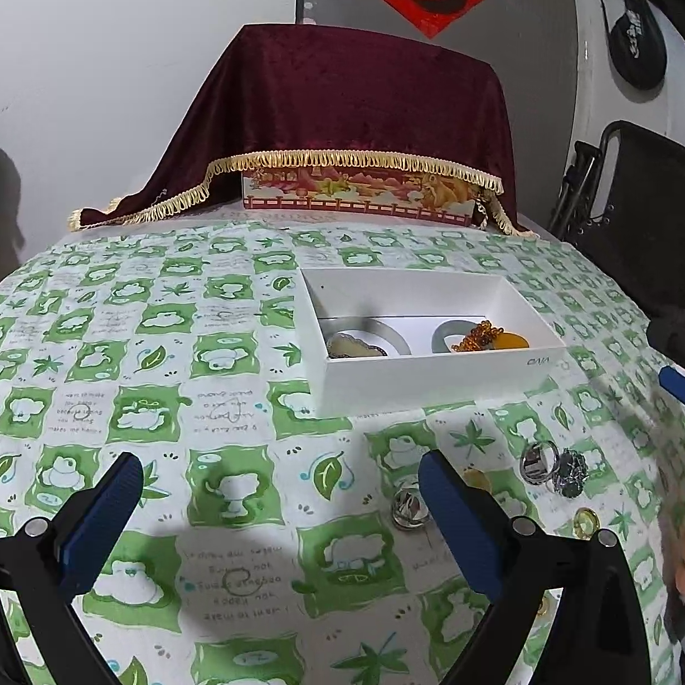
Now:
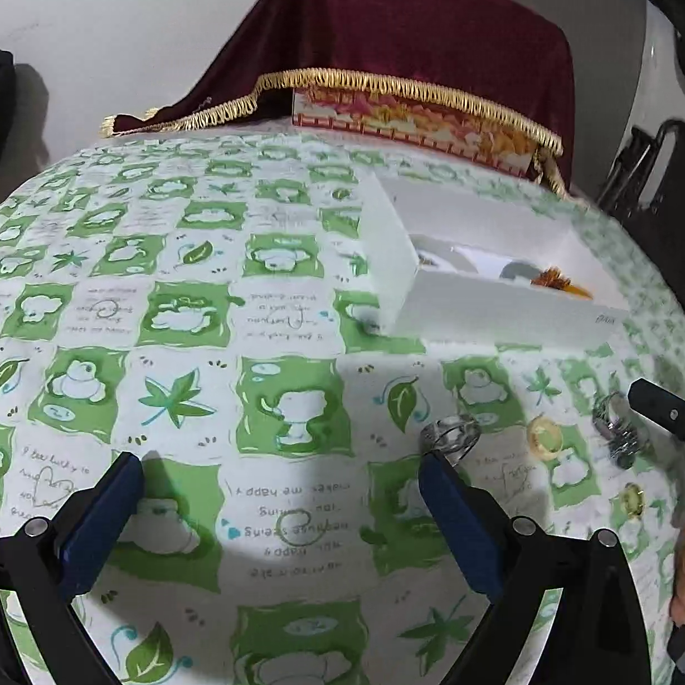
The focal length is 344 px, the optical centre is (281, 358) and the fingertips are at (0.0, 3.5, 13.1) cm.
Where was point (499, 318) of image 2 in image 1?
[421, 386]
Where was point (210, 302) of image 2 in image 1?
[164, 403]
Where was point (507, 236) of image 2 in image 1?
[438, 299]
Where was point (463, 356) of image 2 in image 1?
[388, 426]
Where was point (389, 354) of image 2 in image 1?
[316, 434]
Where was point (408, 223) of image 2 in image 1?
[338, 307]
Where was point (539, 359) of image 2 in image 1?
[471, 413]
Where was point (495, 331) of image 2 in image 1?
[421, 397]
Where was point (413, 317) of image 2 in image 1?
[335, 402]
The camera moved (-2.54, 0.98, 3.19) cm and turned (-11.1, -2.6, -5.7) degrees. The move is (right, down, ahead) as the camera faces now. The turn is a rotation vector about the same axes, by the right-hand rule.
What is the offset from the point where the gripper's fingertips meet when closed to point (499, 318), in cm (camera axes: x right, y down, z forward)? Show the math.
Match in image 1: (421, 386)
Lens distortion: too large to triangulate
Depth by eye: about 15.1 cm
Right of the camera: about 11.3 cm
Down from the camera: about -2.1 cm
Offset = (right, down, depth) - fingertips = (11.3, -2.1, 15.1) - (0.0, 3.5, 13.1) = (11.3, -5.6, 2.0) cm
Between the fingers? no
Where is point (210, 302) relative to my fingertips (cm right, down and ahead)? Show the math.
Match in image 1: (164, 403)
Lens distortion: too large to triangulate
Depth by eye: about 16.5 cm
Right of the camera = (x - centre x) * depth / focal length = (210 - 281) * 16.5 / 344 = -3.4 cm
Down from the camera = (y - centre y) * depth / focal length = (302 - 358) * 16.5 / 344 = -2.7 cm
Offset = (right, down, depth) - fingertips = (-3.4, -2.7, 16.5) - (0.0, 3.5, 13.1) = (-3.4, -6.2, 3.4) cm
Between the fingers? no
